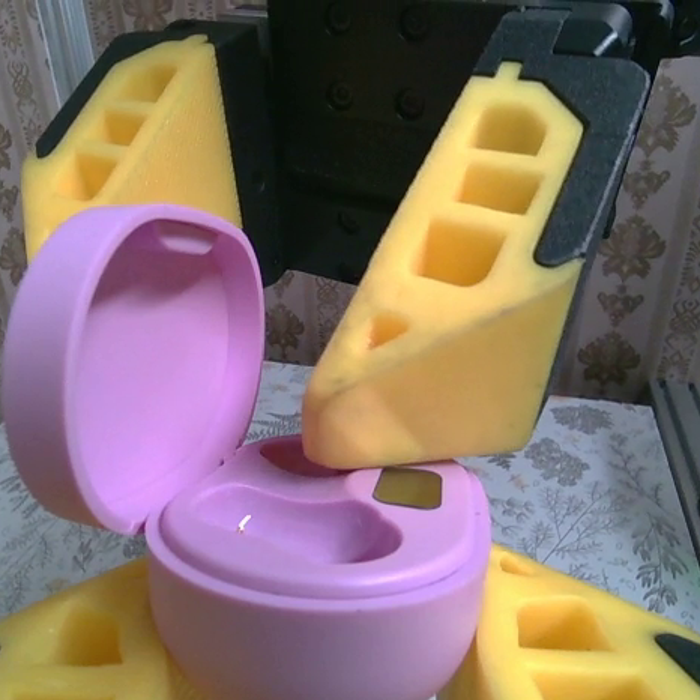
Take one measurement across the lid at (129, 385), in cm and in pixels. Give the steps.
Real span: about 3.7 cm
Opposite edges: (110, 529), (153, 206)
Apparent span = sqrt((153 - 110)^2 + (529 - 206)^2) = 326 px
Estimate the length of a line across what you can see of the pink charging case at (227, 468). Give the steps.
Real span: about 5.9 cm
Opposite edges: (32, 263), (438, 690)
Apparent span = sqrt((438 - 32)^2 + (690 - 263)^2) = 589 px
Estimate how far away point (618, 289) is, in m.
0.656
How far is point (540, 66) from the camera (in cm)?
8.9
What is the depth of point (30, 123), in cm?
71.7
